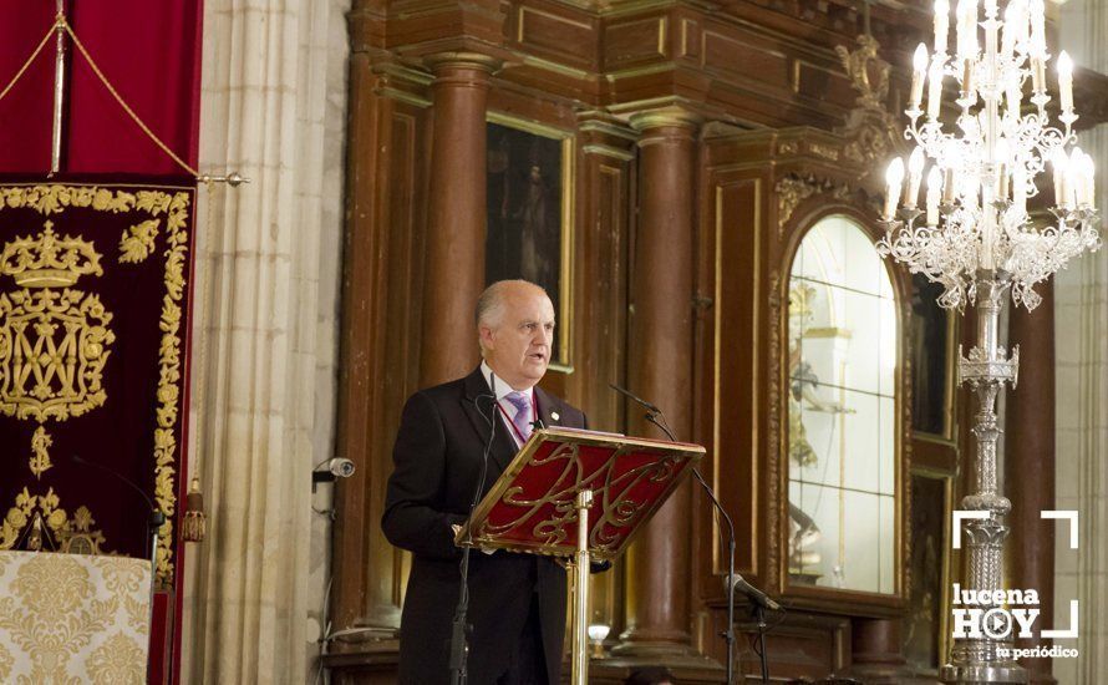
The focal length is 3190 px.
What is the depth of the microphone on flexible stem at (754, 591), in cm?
981.8
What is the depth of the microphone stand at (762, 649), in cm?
966.9
